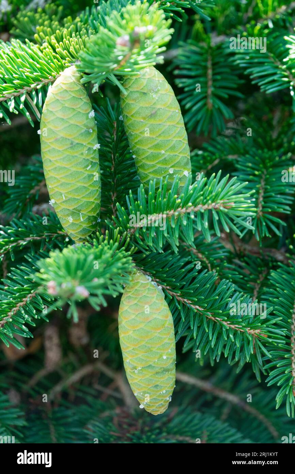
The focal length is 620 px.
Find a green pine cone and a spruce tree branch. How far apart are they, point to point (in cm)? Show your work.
Green pine cone: at (71, 155), depth ≈ 31.1 cm
Spruce tree branch: at (202, 310), depth ≈ 34.4 cm
Gap across the image ≈ 10.6 cm
Depth gap = 34.4 - 31.1 = 3.3 cm
Total distance = √(gap across the image² + depth gap²) = √(10.6² + 3.3²) = 11.1 cm
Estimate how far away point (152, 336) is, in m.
0.320
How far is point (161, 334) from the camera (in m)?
0.321
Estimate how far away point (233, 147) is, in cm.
43.4
